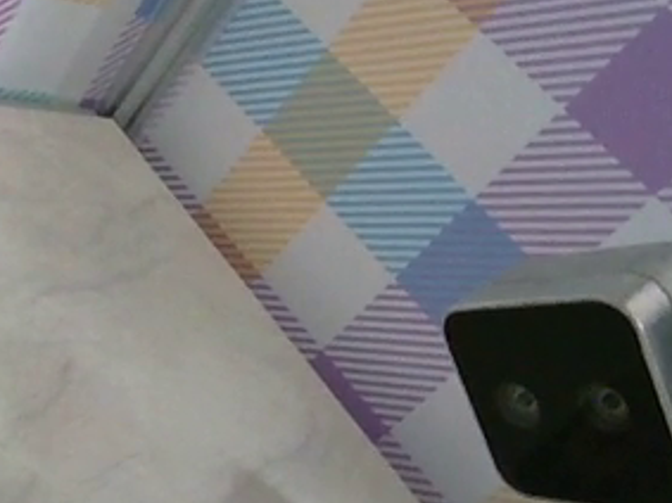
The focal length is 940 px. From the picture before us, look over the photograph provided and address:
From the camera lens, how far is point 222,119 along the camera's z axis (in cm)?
83.7

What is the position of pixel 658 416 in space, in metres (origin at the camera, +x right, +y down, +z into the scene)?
(0.051, 0.027, 0.159)

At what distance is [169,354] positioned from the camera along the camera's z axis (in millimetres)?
612

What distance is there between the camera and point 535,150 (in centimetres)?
71.8

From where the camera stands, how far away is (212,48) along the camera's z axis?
33.02 inches

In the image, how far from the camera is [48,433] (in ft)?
1.570

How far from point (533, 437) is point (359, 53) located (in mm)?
627

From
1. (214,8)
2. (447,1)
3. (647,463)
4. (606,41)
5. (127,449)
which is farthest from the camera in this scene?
(214,8)

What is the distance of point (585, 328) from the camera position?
163mm

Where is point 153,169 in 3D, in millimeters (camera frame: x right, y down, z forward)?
(-168, -76, 858)

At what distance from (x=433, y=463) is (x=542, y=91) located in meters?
0.291

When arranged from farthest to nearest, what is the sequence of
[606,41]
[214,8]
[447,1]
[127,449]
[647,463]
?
[214,8], [447,1], [606,41], [127,449], [647,463]

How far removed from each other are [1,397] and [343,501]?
0.254 m

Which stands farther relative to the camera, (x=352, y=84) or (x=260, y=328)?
(x=352, y=84)

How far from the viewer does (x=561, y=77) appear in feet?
2.327

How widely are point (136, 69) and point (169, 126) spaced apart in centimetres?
5.9

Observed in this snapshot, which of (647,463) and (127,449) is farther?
(127,449)

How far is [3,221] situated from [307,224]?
0.285 metres

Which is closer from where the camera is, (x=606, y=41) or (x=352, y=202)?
(x=606, y=41)

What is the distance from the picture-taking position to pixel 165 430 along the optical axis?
0.547 m

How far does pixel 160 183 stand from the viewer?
0.791m

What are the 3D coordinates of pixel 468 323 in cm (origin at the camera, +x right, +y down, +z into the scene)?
(2.4, 1.4, 18.2)

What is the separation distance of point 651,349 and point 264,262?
2.218 ft
